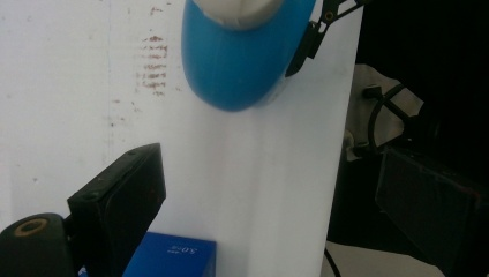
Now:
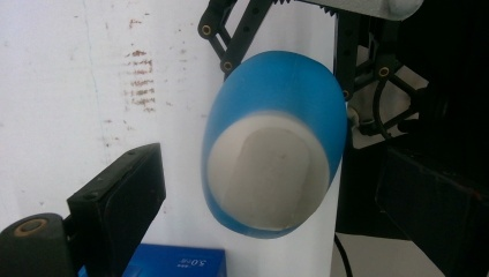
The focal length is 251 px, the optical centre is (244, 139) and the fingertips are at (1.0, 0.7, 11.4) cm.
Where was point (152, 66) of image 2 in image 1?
[167, 52]
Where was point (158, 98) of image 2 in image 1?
[169, 83]
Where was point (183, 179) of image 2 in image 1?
[183, 166]
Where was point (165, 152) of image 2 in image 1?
[168, 139]
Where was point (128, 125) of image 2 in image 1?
[136, 106]
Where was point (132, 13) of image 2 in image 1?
[155, 1]
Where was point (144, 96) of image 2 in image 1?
[155, 80]
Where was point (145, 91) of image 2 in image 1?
[157, 75]
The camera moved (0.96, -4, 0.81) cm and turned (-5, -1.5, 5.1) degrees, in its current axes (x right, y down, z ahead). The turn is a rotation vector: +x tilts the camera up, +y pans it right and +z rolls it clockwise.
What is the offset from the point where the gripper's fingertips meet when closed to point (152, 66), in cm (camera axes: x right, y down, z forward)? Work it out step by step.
Match in image 1: (167, 52)
Lens distortion: small
With the camera's turn undone = (167, 52) rotated by (5, 1.5, -5.1) degrees = (163, 35)
Parallax in y = 35 − 66 = -31 px
Pixels from centre = 35 − 139 = -104 px
Depth = (focal length × move down − pixels from centre × move ahead) / parallax = (251 × (-4) − (-104) × 0.81) / (-31) = (-1004 − (-84.24)) / (-31) = -919.76 / (-31) = 29.7 cm
Right of the camera = (x − centre x) × depth / focal length = (152 − 244) × 29.7 / 251 = -10.9 cm
Down from the camera = (y − centre y) × depth / focal length = (66 − 139) × 29.7 / 251 = -8.6 cm
From the fingertips = (right, down, depth) − fingertips = (-10.9, -8.6, 29.7) − (1.0, 0.7, 11.4) = (-11.9, -9.3, 18.3) cm
Is that point where the fingertips would close? no
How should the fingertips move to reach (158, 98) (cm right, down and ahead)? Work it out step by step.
Match in image 1: (169, 83)
Lens distortion: small
With the camera's turn undone = (169, 83) rotated by (5, 1.5, -5.1) degrees = (169, 67)
Parallax in y = 67 − 98 = -31 px
Pixels from centre = 67 − 139 = -72 px
Depth = (focal length × move down − pixels from centre × move ahead) / parallax = (251 × (-4) − (-72) × 0.81) / (-31) = (-1004 − (-58.32)) / (-31) = -945.68 / (-31) = 30.5 cm
Right of the camera = (x − centre x) × depth / focal length = (158 − 244) × 30.5 / 251 = -10.5 cm
Down from the camera = (y − centre y) × depth / focal length = (98 − 139) × 30.5 / 251 = -5.0 cm
From the fingertips = (right, down, depth) − fingertips = (-10.5, -5.0, 30.5) − (1.0, 0.7, 11.4) = (-11.5, -5.7, 19.1) cm
Is that point where the fingertips would close? no
